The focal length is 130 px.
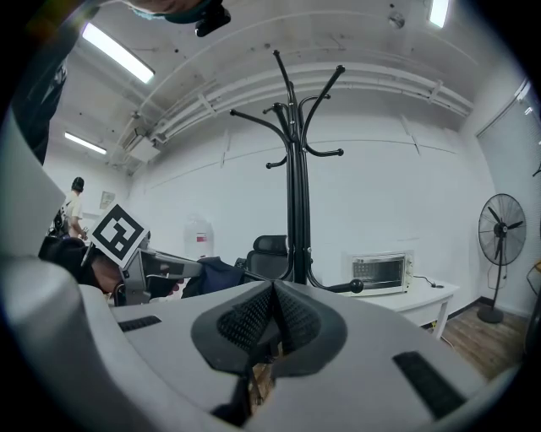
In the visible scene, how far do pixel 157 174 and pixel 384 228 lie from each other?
164.08 inches

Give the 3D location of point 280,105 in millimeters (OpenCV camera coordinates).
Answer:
(16, -226, 211)

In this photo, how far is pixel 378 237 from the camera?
38.97 inches

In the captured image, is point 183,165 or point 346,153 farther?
point 183,165

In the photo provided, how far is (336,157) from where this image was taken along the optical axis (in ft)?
4.07

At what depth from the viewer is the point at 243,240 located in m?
1.41

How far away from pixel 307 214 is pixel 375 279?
719mm

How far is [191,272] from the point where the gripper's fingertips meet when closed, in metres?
0.17

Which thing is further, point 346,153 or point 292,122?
point 346,153

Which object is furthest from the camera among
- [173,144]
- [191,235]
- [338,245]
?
[173,144]

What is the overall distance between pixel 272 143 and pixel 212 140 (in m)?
1.15

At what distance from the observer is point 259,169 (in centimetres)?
150.2

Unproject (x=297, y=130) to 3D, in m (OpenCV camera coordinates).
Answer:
(0.070, -0.247, 0.319)

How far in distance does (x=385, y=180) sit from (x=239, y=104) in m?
1.98

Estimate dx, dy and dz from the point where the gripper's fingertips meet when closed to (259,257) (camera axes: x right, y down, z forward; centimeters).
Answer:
(-11.8, 33.0, 107.4)

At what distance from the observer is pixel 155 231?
2031 mm

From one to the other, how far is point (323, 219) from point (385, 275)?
0.71 metres

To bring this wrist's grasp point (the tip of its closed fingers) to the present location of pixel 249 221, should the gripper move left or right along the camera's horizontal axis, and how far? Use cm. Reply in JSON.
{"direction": "left", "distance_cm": 24.5}

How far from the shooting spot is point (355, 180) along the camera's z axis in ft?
3.75

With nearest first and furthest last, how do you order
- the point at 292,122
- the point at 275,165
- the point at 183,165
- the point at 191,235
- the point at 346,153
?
the point at 292,122, the point at 275,165, the point at 346,153, the point at 191,235, the point at 183,165

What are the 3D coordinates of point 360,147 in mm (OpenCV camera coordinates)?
(992, -793, 1173)

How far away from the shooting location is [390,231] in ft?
3.13

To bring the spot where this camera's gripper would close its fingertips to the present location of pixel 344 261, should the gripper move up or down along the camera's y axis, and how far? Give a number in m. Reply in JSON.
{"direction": "down", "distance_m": 0.253}

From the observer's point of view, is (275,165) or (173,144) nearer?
(275,165)

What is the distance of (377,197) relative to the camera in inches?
41.21

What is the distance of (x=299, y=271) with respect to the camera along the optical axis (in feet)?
0.88

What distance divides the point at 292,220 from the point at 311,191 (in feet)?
3.53
